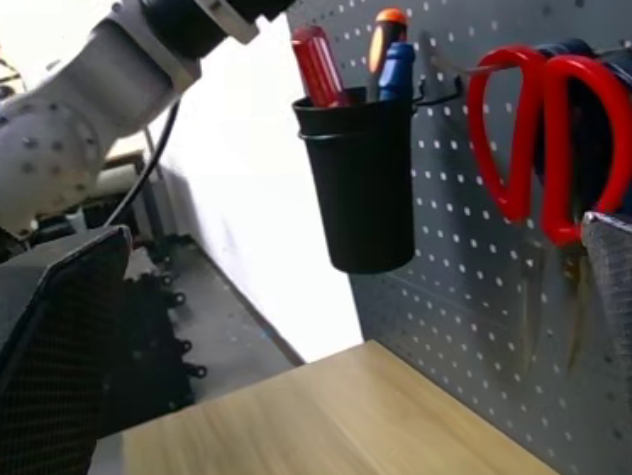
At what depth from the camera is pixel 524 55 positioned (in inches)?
11.51

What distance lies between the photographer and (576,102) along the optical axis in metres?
0.293

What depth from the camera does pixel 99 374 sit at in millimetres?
87

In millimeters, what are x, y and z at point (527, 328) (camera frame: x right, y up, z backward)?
(146, -62, -470)

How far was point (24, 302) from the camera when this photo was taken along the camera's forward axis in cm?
7.2

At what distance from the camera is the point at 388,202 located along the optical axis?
444mm

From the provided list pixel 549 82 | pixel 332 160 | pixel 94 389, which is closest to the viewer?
pixel 94 389

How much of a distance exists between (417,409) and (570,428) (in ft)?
0.541

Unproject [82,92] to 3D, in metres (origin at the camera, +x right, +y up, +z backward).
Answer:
(-0.113, 0.070, -0.315)

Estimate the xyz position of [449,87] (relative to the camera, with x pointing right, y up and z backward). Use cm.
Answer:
(9.0, 10.2, -44.9)

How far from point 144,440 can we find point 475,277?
0.386 m

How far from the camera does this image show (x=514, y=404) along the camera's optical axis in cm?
51.4

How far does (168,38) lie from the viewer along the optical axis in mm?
320

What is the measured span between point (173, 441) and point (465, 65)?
1.513 feet

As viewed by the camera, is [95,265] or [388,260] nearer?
[95,265]

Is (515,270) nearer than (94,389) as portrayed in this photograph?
No

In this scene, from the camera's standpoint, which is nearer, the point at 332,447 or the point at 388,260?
the point at 388,260

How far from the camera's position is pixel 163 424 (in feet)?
2.327

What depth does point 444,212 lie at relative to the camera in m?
0.523

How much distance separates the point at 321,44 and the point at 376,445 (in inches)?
13.07

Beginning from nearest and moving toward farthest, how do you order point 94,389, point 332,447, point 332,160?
point 94,389
point 332,160
point 332,447

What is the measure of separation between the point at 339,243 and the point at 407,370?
25.5cm

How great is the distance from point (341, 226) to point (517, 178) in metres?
0.159
